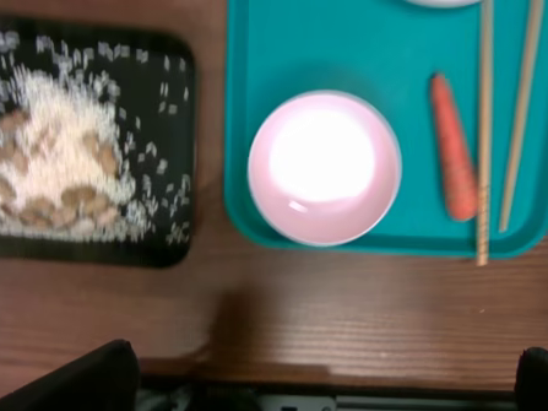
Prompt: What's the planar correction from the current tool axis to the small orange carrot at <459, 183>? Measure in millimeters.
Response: The in-plane displacement from the gripper axis to the small orange carrot at <459, 183> amounts to 113 mm right and 49 mm down.

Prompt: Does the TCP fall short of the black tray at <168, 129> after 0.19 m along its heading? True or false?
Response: true

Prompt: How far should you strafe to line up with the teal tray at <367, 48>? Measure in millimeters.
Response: Compared with the fingertips, the teal tray at <367, 48> sits off to the side by 33 mm right.

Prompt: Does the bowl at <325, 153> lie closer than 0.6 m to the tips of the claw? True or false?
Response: true

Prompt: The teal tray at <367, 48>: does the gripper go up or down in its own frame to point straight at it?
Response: For pointing at the teal tray at <367, 48>, the required vertical shift in the gripper's frame is up.

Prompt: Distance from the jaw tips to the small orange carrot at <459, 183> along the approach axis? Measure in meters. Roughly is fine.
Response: The along-axis distance from the fingertips to the small orange carrot at <459, 183> works out to 0.25 m.

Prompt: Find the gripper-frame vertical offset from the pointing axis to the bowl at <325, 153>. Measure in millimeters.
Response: The up/down offset of the bowl at <325, 153> from the tool axis, in the tool frame, is 27 mm down.

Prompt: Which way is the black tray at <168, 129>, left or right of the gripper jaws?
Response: The black tray at <168, 129> is positioned to the gripper's left.

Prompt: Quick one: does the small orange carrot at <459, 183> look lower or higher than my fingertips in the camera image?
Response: In the camera image, the small orange carrot at <459, 183> appears higher than the fingertips.

